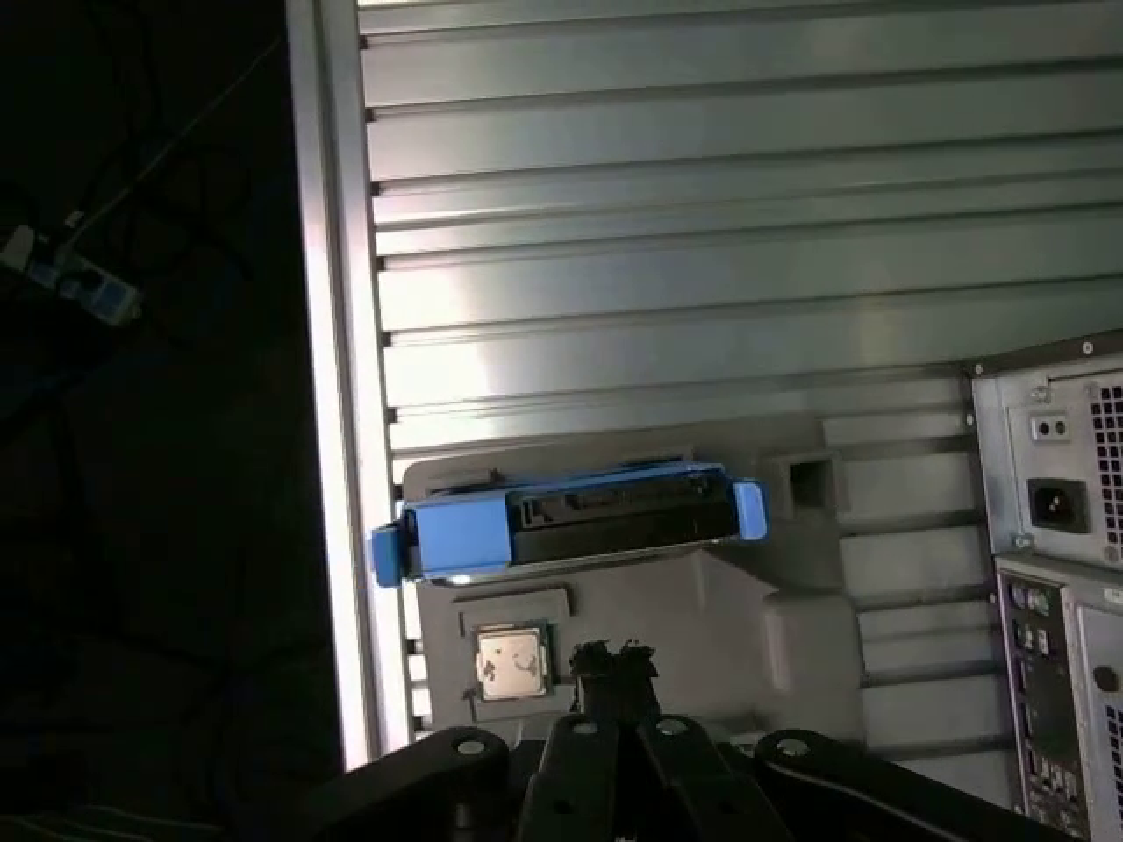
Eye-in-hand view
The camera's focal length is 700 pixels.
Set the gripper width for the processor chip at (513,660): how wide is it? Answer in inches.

~1.4 inches.

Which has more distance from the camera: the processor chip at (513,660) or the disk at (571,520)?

The processor chip.

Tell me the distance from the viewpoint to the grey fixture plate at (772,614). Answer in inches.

~8.4 inches.

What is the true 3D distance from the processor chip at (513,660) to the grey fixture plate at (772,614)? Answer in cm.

~15.6 centimeters.

